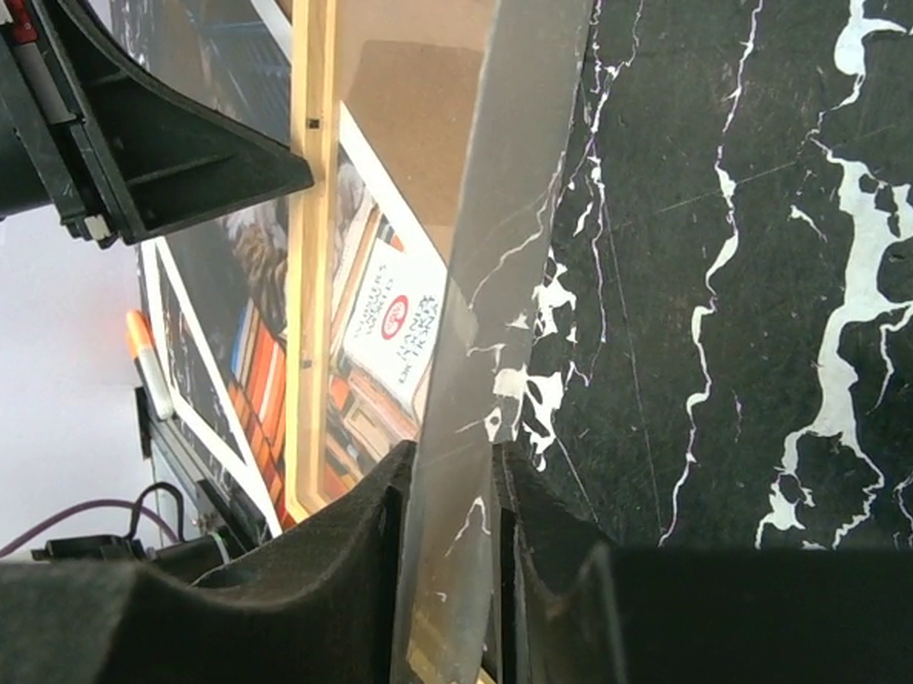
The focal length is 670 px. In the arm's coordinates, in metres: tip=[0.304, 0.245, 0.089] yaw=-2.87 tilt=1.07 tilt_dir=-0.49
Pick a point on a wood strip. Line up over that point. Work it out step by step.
Wood strip: at (315, 106)
Going straight down, the gripper lands at: (661, 401)
Error right in the image ≈ -0.188 m
Error up in the image ≈ 0.103 m
Image right, in the arm's axes = (cos(yaw), sin(yaw)) = (cos(-2.87), sin(-2.87)) = (-0.963, -0.268)
Image up, in the arm's axes = (-sin(yaw), cos(yaw)) = (0.268, -0.963)
Move = error right × image right + error up × image up = -0.188 × (-0.963, -0.268) + 0.103 × (0.268, -0.963) = (0.209, -0.049) m
New position = tip + move = (0.304, 0.245) + (0.209, -0.049) = (0.513, 0.196) m
Length of the move = √(0.209² + (-0.049)²) = 0.215 m
Lined up already (within 0.02 m)? 0.215 ≥ 0.02, so no
